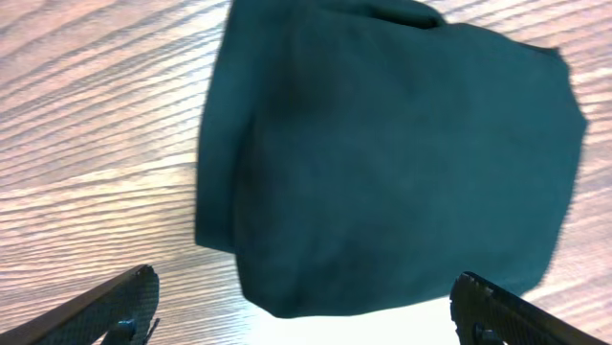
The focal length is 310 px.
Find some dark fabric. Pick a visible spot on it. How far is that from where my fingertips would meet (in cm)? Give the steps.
Where the fingertips would meet: pixel (304, 283), depth: about 9.5 cm
Dark fabric: pixel (394, 124), depth: about 19.9 cm
Ahead = object depth - fingertip depth = 19.9 - 9.5 = 10.4 cm
Right of the fingertips: about 5.7 cm
Down from the fingertips: about -6.5 cm
Distance = sqrt(ahead^2 + right^2 + down^2) = sqrt(10.4^2 + 5.7^2 + (-6.5)^2) = 13.5 cm
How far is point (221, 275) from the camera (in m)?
0.233
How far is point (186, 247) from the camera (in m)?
0.227
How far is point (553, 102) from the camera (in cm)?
21.3
